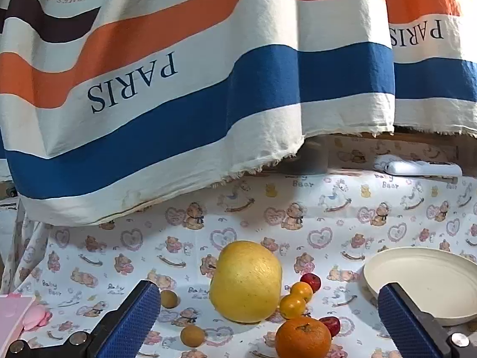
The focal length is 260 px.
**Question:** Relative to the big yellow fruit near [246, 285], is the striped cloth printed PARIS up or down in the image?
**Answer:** Up.

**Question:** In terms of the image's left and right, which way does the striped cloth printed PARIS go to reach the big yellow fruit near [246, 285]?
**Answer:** Right.

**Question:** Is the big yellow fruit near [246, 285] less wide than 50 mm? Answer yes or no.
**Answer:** No.

